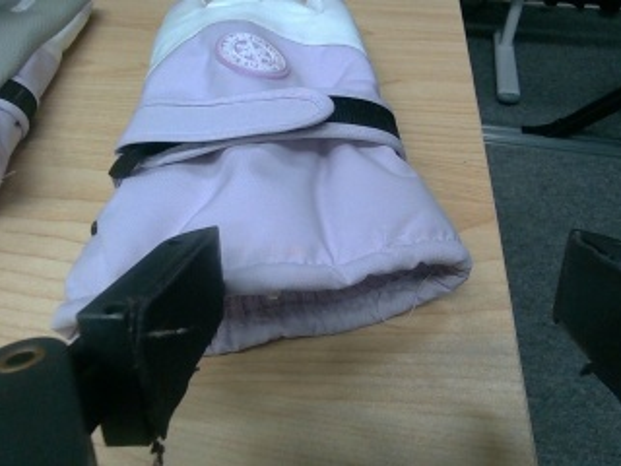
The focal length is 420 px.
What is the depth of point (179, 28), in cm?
19.6
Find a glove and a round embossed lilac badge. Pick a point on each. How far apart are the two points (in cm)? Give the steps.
Glove: pixel (261, 150), depth ≈ 11.5 cm
Round embossed lilac badge: pixel (249, 53), depth ≈ 17.3 cm
Offset in the image plane ≈ 5.4 cm
Depth offset = 17.3 − 11.5 = 5.8 cm
Straight-line distance = √(offset in the image plane² + depth offset²) = √(5.4² + 5.8²) = 7.9 cm
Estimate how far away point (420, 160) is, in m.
0.190
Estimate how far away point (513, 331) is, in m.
0.134
